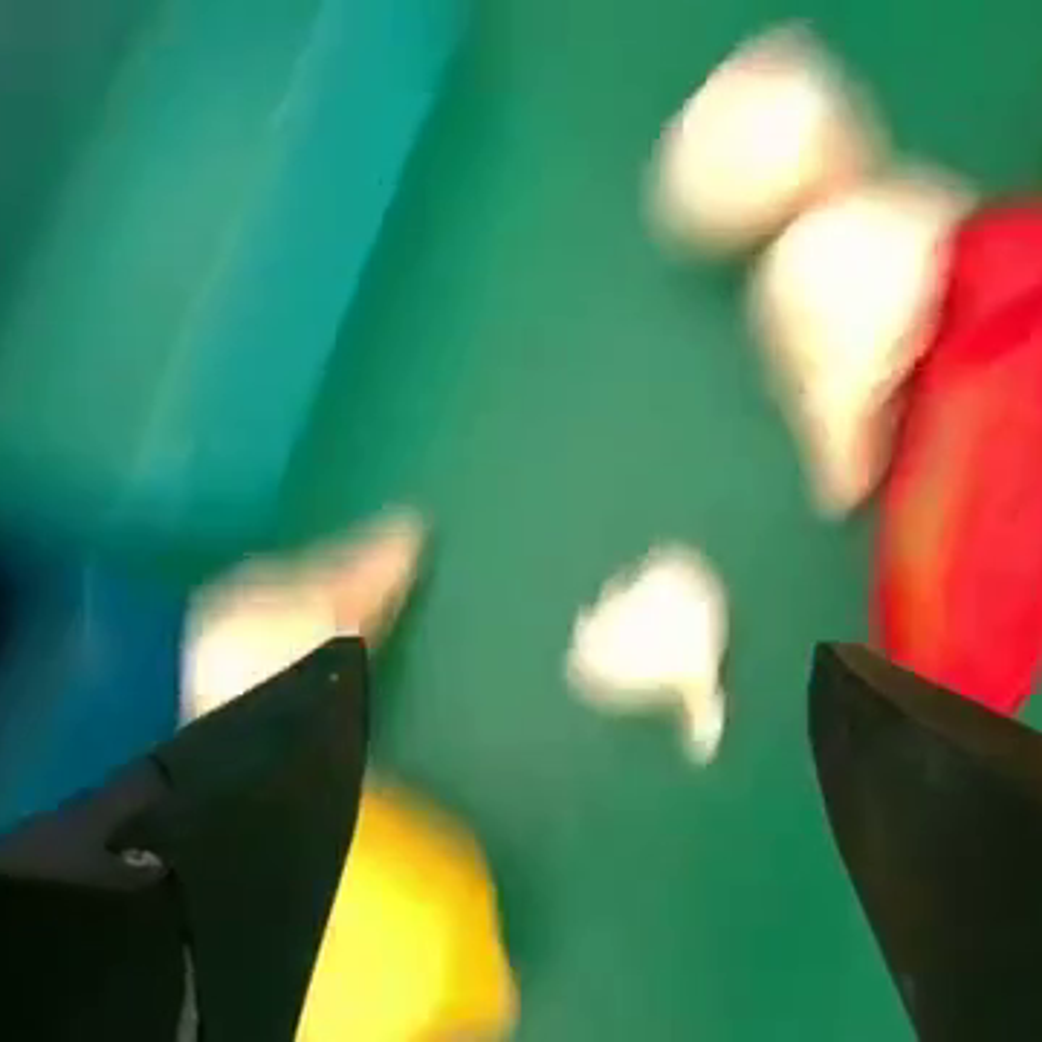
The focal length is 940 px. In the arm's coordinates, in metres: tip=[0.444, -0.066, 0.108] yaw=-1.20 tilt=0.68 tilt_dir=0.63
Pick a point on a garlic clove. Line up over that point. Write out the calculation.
Garlic clove: pixel (652, 644)
Going straight down, the gripper lands at: (632, 760)
Error right in the picture ~ 0.007 m
Error up in the picture ~ 0.023 m
Picture right, in the arm's axes = (cos(yaw), sin(yaw)) = (cos(-1.20), sin(-1.20)) = (0.362, -0.932)
Picture up, in the arm's axes = (-sin(yaw), cos(yaw)) = (0.932, 0.362)
Move = error right * picture right + error up * picture up = 0.007 * (0.362, -0.932) + 0.023 * (0.932, 0.362) = (0.024, 0.002) m
Target = tip + move = (0.444, -0.066) + (0.024, 0.002) = (0.468, -0.064) m
Distance to move = sqrt(0.024**2 + 0.002**2) = 0.024 m
Lined up to begin with (within 0.02 m)? 0.024 >= 0.02, so no
